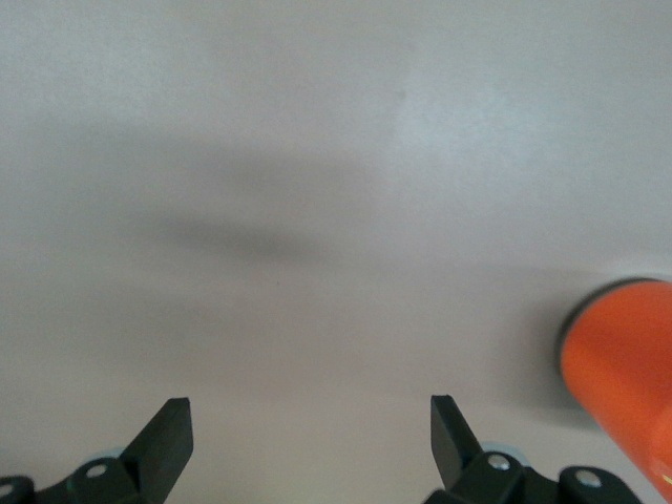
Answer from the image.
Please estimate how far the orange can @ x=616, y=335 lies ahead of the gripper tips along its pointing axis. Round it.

24 centimetres

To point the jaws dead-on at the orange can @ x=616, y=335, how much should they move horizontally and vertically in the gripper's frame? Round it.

right: 30 centimetres, down: 5 centimetres

